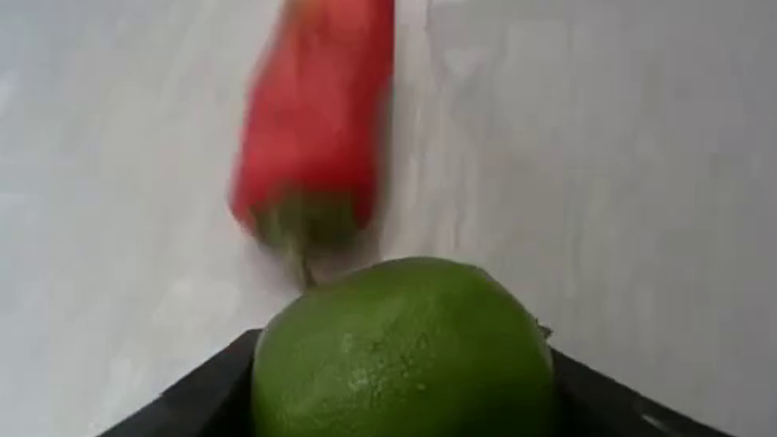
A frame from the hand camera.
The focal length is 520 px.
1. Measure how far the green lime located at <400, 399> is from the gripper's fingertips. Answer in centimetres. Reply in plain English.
The gap from the gripper tips to the green lime located at <400, 399> is around 3.8 centimetres.
